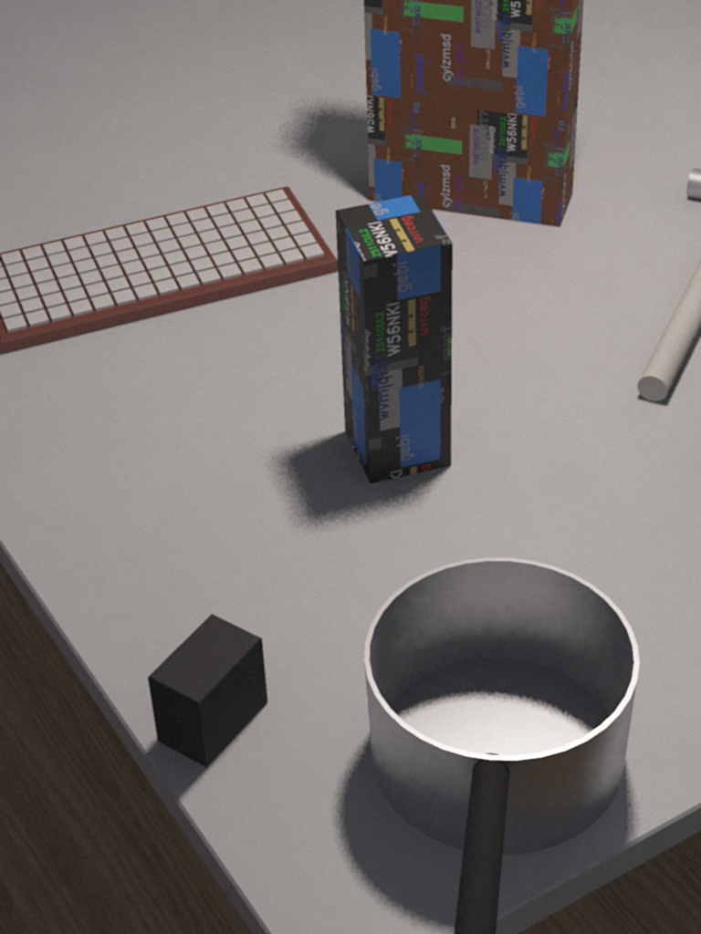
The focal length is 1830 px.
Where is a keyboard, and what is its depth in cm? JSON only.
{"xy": [157, 267], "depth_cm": 159.8}
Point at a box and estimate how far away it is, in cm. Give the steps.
Pixel: (208, 690)
Opposite edges: (159, 742), (257, 637)
Size in pixels = √((257 - 159)² + (742 - 637)²) = 144 px
Actual size ≈ 9.7 cm
Distance = focal length × actual size / size in pixels = 1830 × 9.7 / 144 = 123.3 cm
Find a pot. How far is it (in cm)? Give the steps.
Pixel: (501, 695)
Opposite edges: (371, 754), (628, 734)
Size in pixels = √((628 - 371)² + (754 - 734)²) = 258 px
Actual size ≈ 16.3 cm
Distance = focal length × actual size / size in pixels = 1830 × 16.3 / 258 = 115.6 cm
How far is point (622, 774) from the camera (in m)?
1.179
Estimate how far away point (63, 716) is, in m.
2.461
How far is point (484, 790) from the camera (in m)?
1.053
